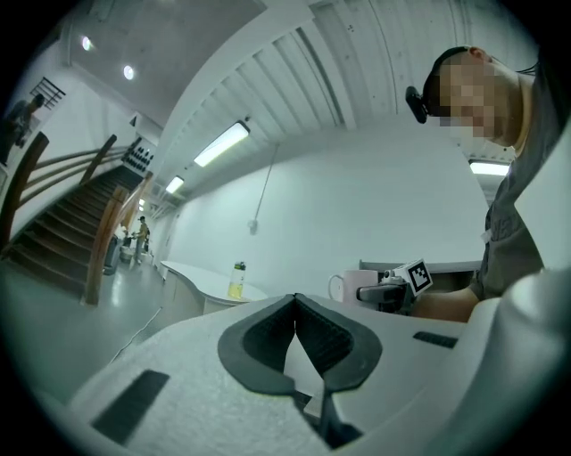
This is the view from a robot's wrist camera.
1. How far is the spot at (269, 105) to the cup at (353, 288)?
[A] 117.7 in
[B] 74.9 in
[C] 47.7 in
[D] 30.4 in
[B] 74.9 in
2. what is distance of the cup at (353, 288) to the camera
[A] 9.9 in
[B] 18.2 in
[A] 9.9 in
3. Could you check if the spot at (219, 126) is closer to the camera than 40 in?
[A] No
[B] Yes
[A] No
